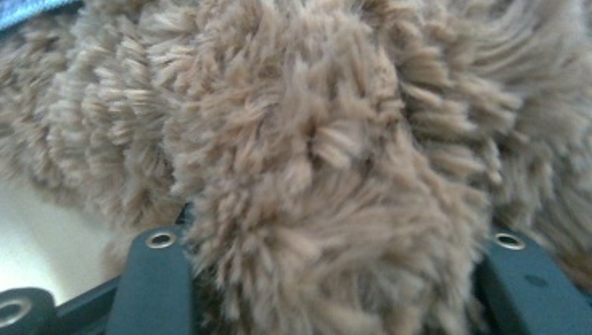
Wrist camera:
[INFO] viewer distance to the spot at [404, 44] (centimeters): 7.5
[INFO] distance from camera to the spot at [446, 272] (centimeters): 6.9
[INFO] the spot at [295, 322] camera range (centimeters): 6.9
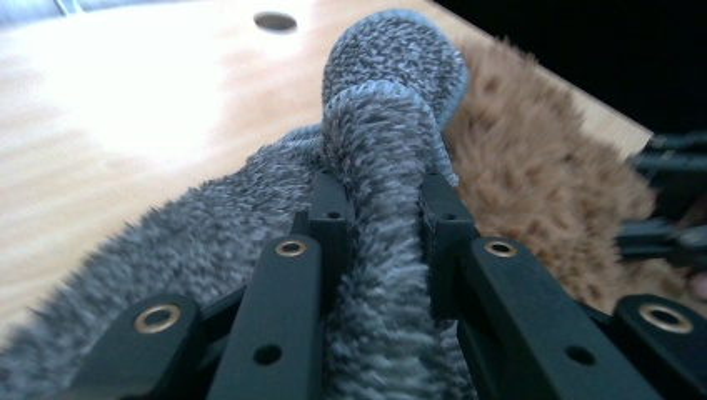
[INFO] viewer distance to the spot at [442, 22] (centimeters): 50.4
[INFO] distance from camera to the spot at [457, 277] (centimeters): 8.1
[INFO] the spot at [290, 244] camera range (centimeters): 7.8
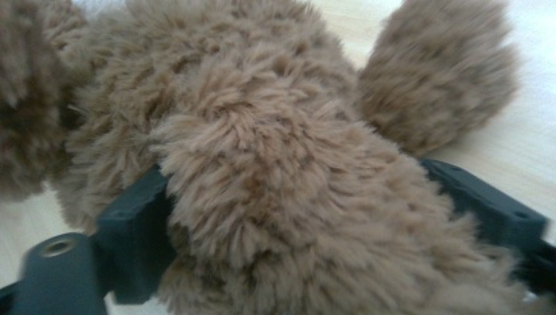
[INFO] viewer distance to the spot at [332, 124] (centimeters): 8.7
[INFO] distance from camera to the spot at [412, 252] (centimeters): 7.0
[INFO] the spot at [273, 229] camera range (centimeters): 7.4
